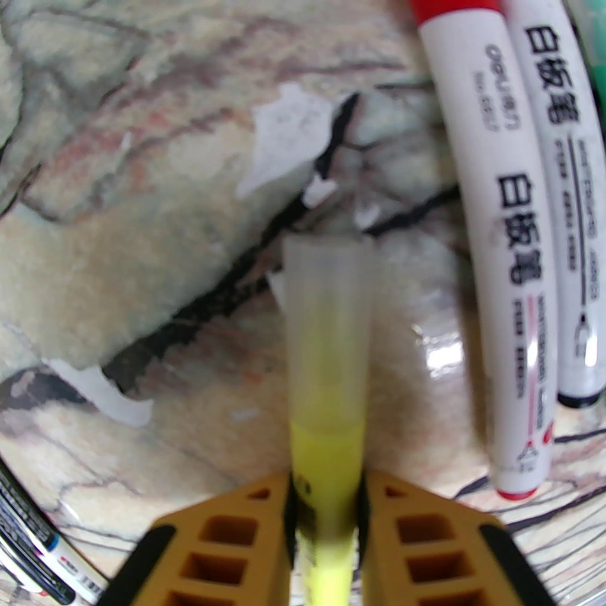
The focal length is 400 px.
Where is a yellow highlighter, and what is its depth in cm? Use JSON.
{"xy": [329, 280], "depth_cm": 6.4}
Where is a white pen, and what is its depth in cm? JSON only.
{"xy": [466, 34], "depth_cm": 4.8}
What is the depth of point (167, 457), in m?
0.088
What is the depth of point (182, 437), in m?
0.085
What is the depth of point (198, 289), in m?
0.074
